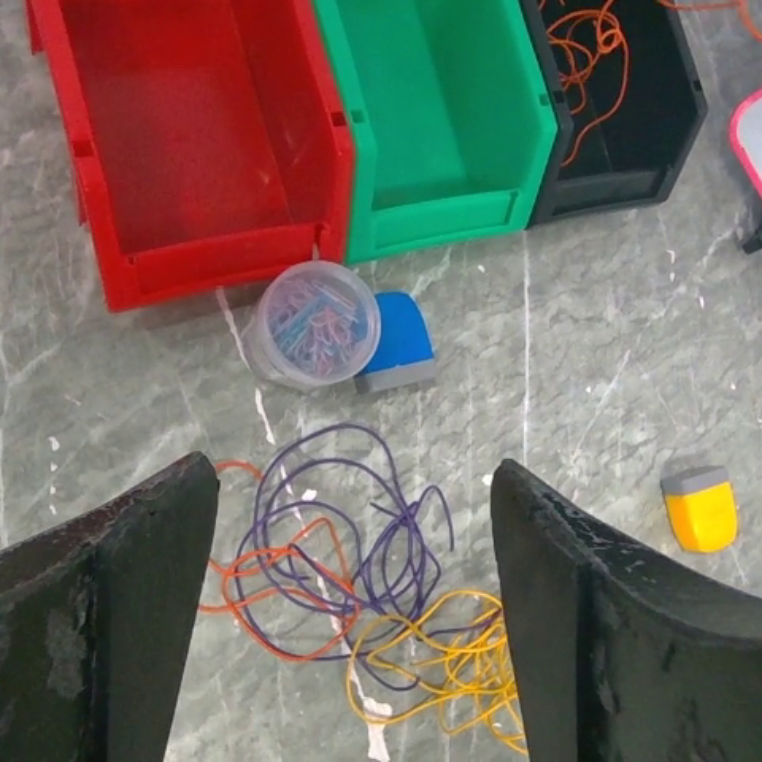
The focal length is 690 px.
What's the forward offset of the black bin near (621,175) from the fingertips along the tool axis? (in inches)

about 11.5 inches

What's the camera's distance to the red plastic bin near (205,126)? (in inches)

about 14.6 inches

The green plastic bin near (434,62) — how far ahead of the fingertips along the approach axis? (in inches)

about 13.8 inches

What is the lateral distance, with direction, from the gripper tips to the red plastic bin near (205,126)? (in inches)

left by 3.6 inches

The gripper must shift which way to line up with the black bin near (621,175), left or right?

right

